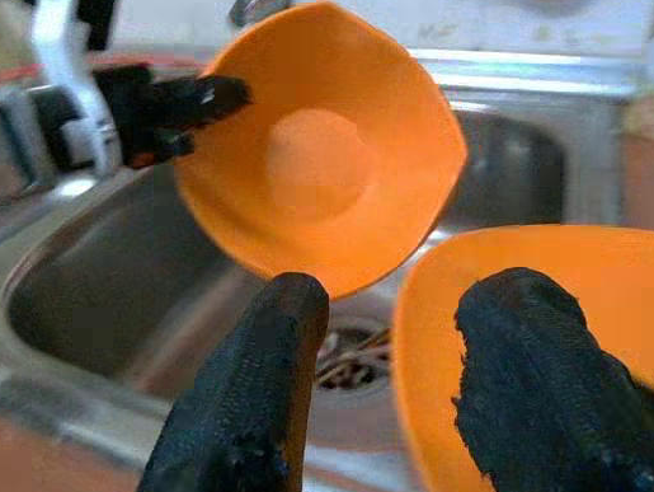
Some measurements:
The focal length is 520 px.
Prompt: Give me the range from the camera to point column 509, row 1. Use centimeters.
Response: 49 centimeters

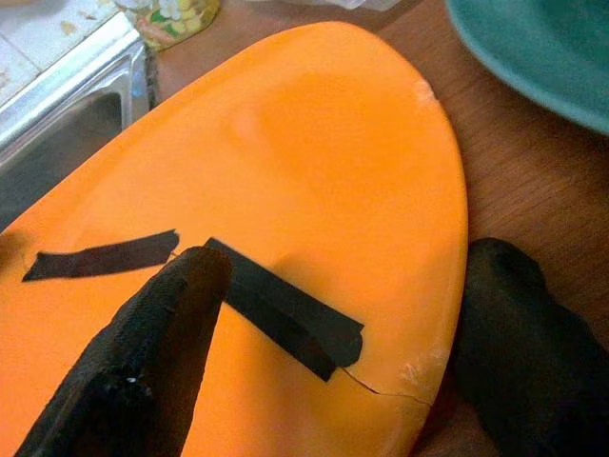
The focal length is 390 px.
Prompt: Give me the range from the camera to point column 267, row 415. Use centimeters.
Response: 10 centimeters

